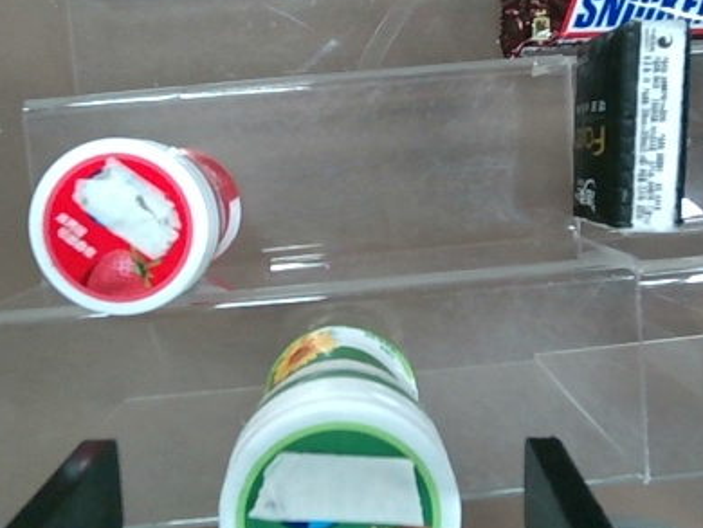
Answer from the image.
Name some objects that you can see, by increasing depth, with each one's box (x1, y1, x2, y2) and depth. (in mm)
1. white green-lidded container: [29, 137, 242, 315]; 209 mm
2. white green-lidded container: [265, 326, 418, 400]; 211 mm
3. small black box: [573, 20, 690, 231]; 245 mm

